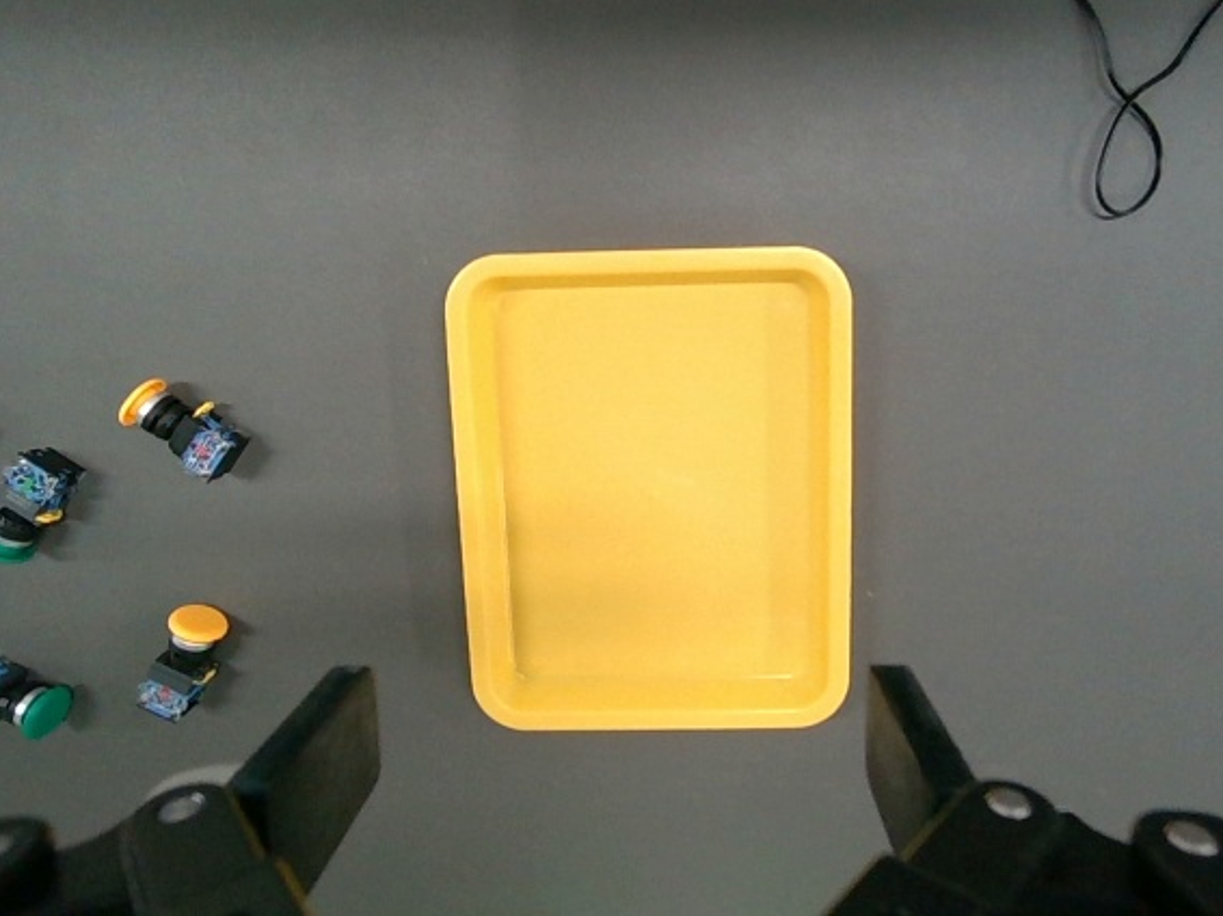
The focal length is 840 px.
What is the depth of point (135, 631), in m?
0.63
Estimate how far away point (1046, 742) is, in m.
0.61
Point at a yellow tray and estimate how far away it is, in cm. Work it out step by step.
Position in the image: (657, 485)
Endpoints: (648, 250), (653, 728)
Size in pixels = √((653 − 648)² + (728 − 250)²) = 478 px
Actual size ≈ 33.5 cm
Depth = focal length × actual size / size in pixels = 840 × 33.5 / 478 = 58.9 cm
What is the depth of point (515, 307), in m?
0.57
